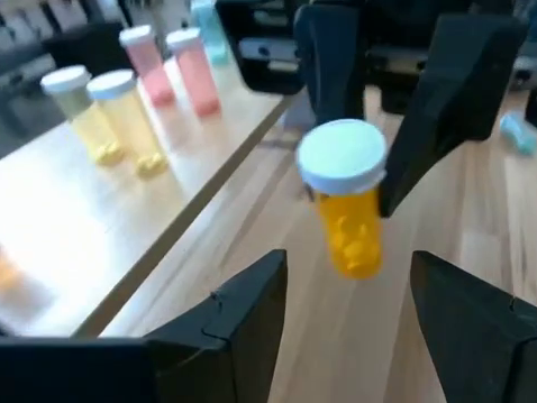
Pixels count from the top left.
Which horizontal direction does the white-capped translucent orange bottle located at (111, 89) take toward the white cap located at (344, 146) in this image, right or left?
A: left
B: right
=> B
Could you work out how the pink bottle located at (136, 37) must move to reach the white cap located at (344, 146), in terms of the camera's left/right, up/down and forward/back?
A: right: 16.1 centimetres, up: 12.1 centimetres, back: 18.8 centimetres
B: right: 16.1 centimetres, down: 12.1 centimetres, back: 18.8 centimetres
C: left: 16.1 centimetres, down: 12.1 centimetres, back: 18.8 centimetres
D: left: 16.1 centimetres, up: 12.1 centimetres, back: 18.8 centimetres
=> B
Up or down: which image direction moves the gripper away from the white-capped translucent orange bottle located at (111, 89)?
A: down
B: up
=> A
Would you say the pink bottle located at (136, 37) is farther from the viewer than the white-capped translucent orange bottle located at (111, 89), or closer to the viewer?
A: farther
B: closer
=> A
